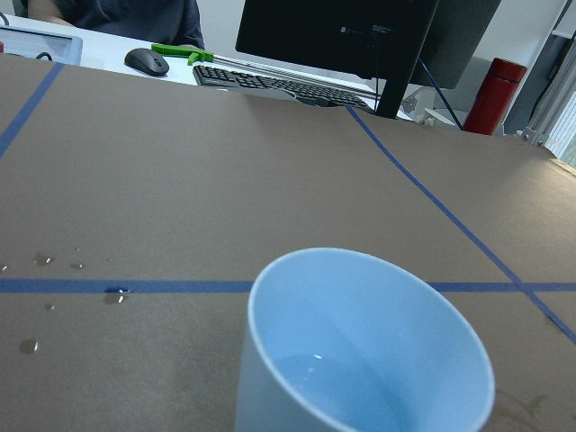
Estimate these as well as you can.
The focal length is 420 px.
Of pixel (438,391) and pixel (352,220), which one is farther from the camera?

Pixel (352,220)

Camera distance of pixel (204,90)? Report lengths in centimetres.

~56.3 centimetres

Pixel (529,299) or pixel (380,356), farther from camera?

Pixel (529,299)

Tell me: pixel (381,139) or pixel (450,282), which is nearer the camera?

Pixel (450,282)

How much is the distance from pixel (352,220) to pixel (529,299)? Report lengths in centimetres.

~15.0 centimetres

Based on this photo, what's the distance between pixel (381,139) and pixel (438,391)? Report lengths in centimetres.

~46.3 centimetres

